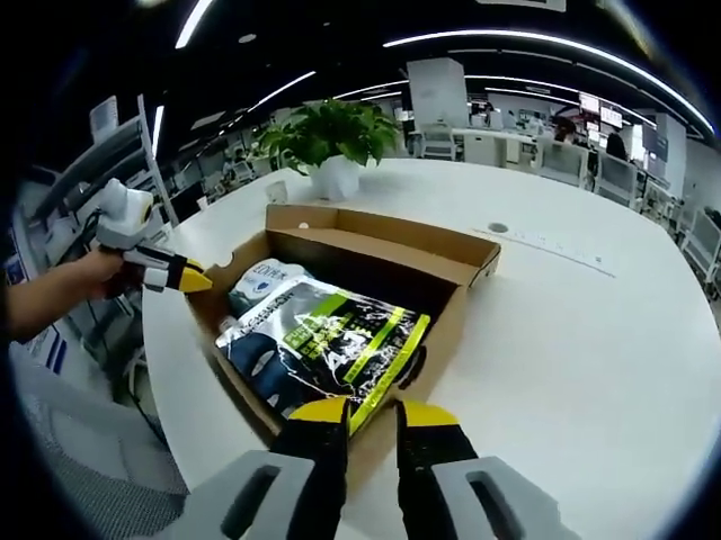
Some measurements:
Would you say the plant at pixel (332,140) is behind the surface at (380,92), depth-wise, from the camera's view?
Nope
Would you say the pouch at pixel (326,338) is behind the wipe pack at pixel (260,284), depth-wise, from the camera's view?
Nope
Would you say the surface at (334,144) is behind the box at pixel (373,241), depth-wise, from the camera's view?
Yep
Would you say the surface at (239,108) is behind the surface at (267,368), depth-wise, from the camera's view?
Yep
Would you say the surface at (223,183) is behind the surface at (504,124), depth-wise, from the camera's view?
Yep
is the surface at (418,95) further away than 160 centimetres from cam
Yep
